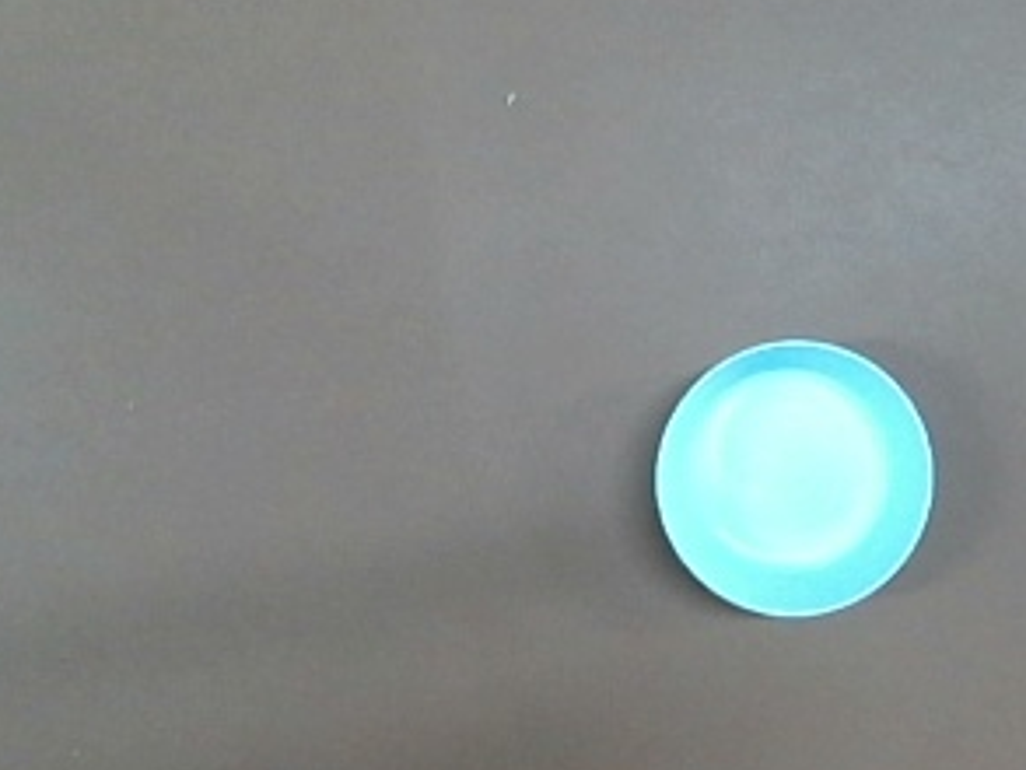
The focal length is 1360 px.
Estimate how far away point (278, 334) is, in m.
0.624
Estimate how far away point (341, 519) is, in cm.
63.6
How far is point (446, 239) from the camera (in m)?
0.618
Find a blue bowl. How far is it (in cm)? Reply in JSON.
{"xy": [793, 453], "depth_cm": 63.1}
